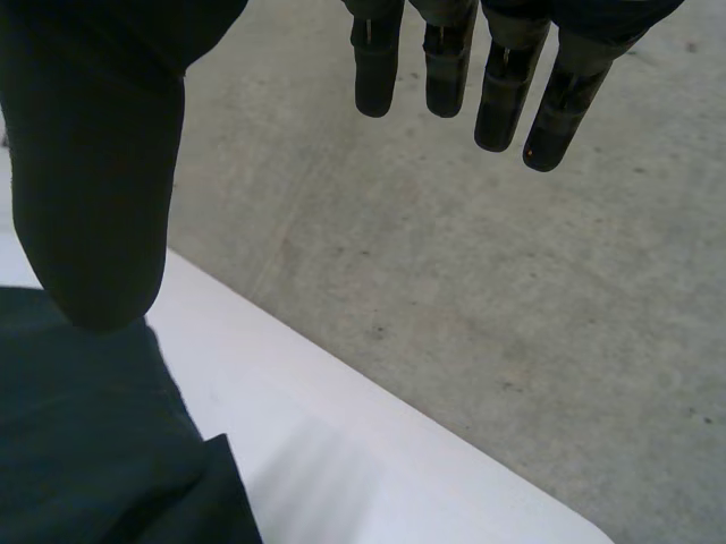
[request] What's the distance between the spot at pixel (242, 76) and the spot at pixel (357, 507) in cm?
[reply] 63.1 centimeters
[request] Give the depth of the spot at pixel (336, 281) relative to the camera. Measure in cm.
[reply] 69.7 centimeters
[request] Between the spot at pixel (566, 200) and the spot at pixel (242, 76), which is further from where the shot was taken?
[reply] The spot at pixel (242, 76)
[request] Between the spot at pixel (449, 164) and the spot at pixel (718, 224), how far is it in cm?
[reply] 34.1 centimeters
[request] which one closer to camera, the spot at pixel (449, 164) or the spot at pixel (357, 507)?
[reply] The spot at pixel (357, 507)
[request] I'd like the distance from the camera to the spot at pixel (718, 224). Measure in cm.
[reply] 54.9 centimeters
